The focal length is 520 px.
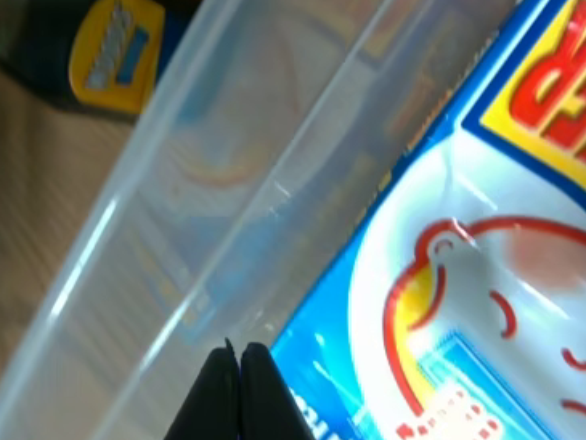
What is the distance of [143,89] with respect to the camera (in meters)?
0.16

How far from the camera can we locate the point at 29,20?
126 millimetres

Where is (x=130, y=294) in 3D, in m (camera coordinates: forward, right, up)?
(0.211, -0.067, -0.031)

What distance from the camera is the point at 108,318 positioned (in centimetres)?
21.8

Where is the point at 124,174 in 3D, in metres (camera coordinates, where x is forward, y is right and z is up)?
(0.213, -0.071, 0.019)

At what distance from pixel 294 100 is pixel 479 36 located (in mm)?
58

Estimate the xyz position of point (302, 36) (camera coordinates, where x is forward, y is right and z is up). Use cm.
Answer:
(17.2, 0.3, 6.1)

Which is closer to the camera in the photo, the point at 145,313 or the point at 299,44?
the point at 299,44

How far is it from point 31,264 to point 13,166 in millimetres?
52

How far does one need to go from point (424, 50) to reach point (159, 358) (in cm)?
14.7

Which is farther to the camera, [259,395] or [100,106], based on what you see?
[100,106]

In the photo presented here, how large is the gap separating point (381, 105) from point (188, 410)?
11.6 cm

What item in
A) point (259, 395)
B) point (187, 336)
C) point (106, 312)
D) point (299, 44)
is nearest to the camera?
point (259, 395)

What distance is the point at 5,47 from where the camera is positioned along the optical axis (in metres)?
0.13

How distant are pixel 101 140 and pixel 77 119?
0.02m

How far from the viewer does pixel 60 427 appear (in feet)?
0.77

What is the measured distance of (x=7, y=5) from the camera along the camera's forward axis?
0.397 ft

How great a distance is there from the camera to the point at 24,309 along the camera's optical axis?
9.71 inches

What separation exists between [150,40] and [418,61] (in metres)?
0.08

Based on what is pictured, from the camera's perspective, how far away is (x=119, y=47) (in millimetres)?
148

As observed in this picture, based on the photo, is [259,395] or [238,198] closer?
[259,395]

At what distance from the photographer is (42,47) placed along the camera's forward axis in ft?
0.43

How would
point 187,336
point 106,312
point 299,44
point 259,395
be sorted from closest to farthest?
1. point 259,395
2. point 299,44
3. point 187,336
4. point 106,312
